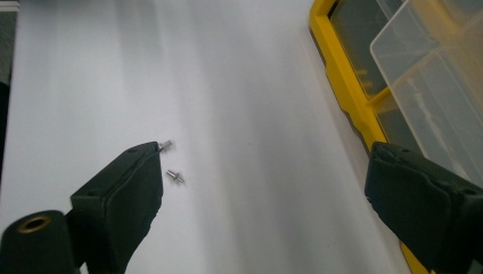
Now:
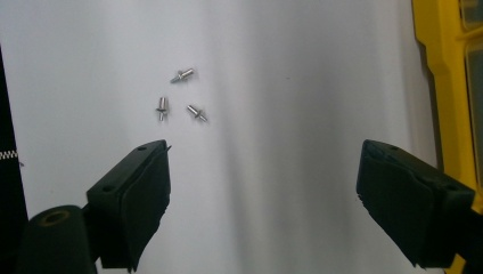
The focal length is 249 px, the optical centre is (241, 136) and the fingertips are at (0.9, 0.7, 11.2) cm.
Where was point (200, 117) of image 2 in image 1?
[178, 178]
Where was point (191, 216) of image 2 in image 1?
out of view
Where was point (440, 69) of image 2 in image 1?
[362, 126]
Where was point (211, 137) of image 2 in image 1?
[188, 195]
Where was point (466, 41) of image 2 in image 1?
[373, 106]
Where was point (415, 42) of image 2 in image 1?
[342, 113]
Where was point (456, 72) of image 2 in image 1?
[374, 127]
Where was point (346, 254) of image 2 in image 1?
out of view
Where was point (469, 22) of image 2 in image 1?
[370, 94]
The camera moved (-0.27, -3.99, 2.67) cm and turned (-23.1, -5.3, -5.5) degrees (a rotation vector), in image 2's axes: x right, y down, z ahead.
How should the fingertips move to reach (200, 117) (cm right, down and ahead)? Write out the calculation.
Same point in image 1: (178, 178)
Lens distortion: small
With the camera's turn undone = (178, 178) rotated by (23.1, 5.3, 5.5) degrees = (203, 71)
Disparity in y = 71 - 117 = -46 px
Pixels from centre = 71 - 136 = -65 px
Depth = (focal length × move down - pixels from centre × move ahead) / disparity = (249 × (-3.99) - (-65) × 2.67) / (-46) = (-993.51 - (-173.55)) / (-46) = -819.96 / (-46) = 17.8 cm
Right of the camera = (x - centre x) × depth / focal length = (200 - 241) × 17.8 / 249 = -2.9 cm
Down from the camera = (y - centre y) × depth / focal length = (117 - 136) × 17.8 / 249 = -1.4 cm
From the fingertips = (right, down, depth) - fingertips = (-2.9, -1.4, 17.8) - (0.9, 0.7, 11.2) = (-3.8, -2.1, 6.6) cm
Between the fingers? no
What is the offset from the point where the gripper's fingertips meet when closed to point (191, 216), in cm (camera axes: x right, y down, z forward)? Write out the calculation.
Same point in image 1: out of view, so can't triangulate
Estimated depth ≈ 18.8 cm
Right of the camera = (x - centre x) × depth / focal length = (191 - 241) × 18.8 / 249 = -3.8 cm
Down from the camera = (y - centre y) × depth / focal length = (216 - 136) × 18.8 / 249 = 6.0 cm
From the fingertips = (right, down, depth) - fingertips = (-3.8, 6.0, 18.8) - (0.9, 0.7, 11.2) = (-4.7, 5.3, 7.6) cm
Between the fingers? no
